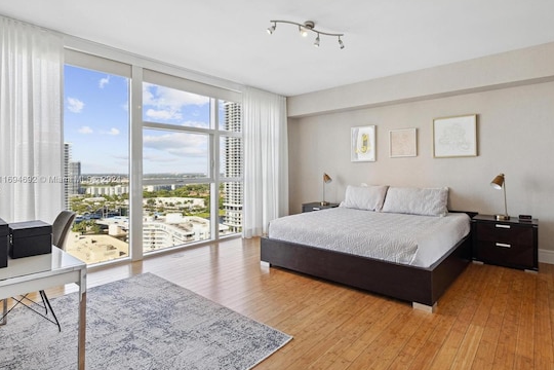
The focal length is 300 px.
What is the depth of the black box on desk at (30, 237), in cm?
148.3
